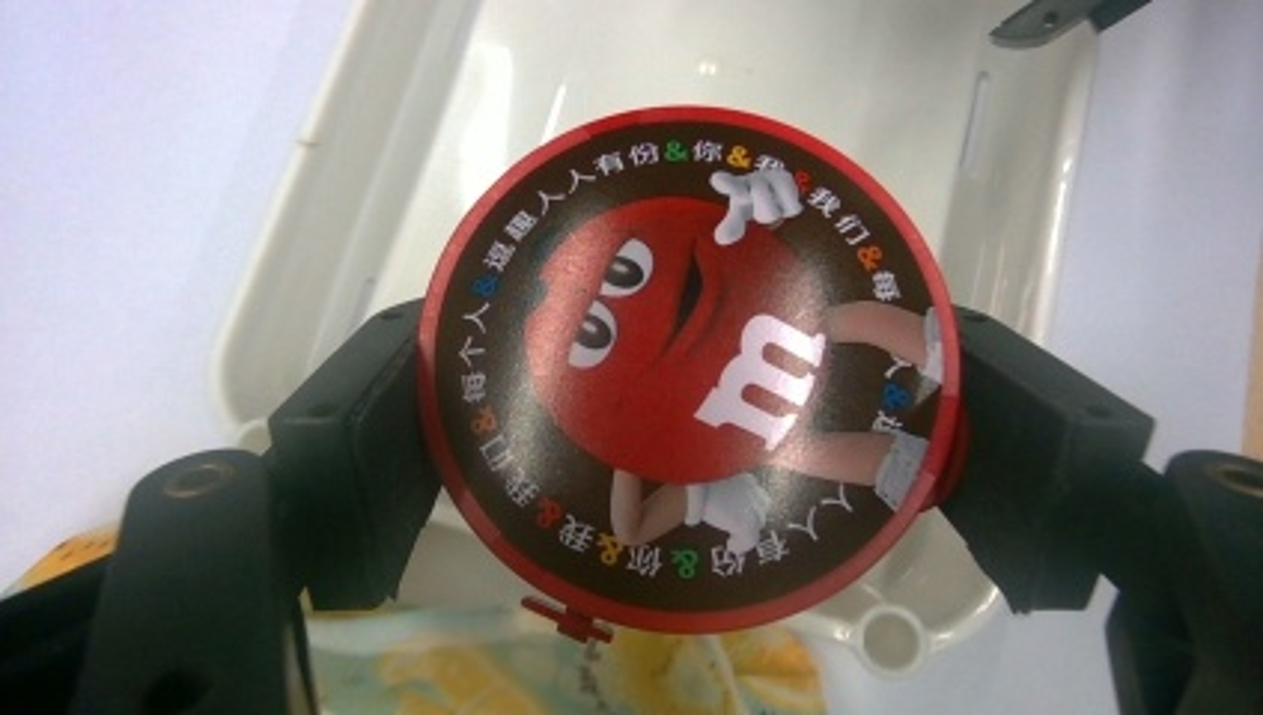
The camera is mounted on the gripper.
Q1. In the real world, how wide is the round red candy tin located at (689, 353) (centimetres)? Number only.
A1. 7.0

